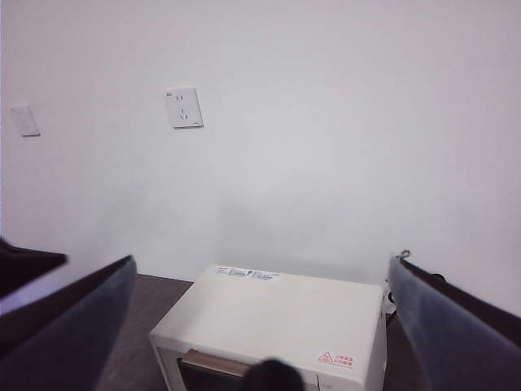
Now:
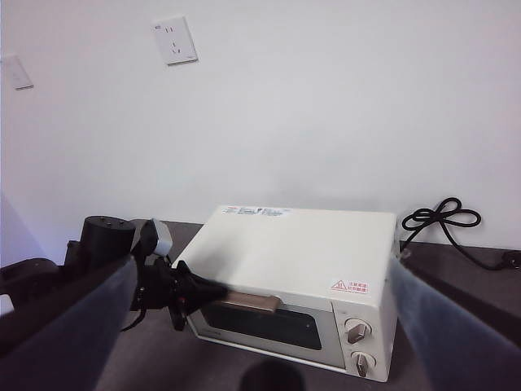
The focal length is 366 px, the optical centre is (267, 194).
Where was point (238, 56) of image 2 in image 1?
[241, 126]
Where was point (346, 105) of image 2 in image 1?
[338, 178]
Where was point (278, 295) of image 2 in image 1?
hidden
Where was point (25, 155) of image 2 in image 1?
[19, 199]
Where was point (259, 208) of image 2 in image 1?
[249, 271]
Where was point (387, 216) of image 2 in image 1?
[375, 288]
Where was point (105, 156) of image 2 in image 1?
[99, 207]
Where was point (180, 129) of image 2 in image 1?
[178, 186]
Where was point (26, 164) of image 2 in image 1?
[18, 209]
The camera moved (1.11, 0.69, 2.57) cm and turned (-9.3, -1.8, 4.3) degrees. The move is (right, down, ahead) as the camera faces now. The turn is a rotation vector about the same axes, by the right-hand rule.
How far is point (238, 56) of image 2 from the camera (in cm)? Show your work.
Same point in image 1: (241, 126)
Lens distortion: small
Corrected for the turn = (241, 126) rotated by (9.3, 1.8, -4.3) degrees = (244, 64)
Shift in y = 64 - 56 = 8 px, too small to triangulate
Estimated depth ≈ 77.2 cm
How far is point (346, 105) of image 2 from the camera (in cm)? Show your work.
Same point in image 1: (338, 178)
Lens distortion: small
Corrected for the turn = (338, 178) rotated by (9.3, 1.8, -4.3) degrees = (348, 111)
Shift in y = 111 - 105 = 6 px, too small to triangulate
Estimated depth ≈ 74.2 cm
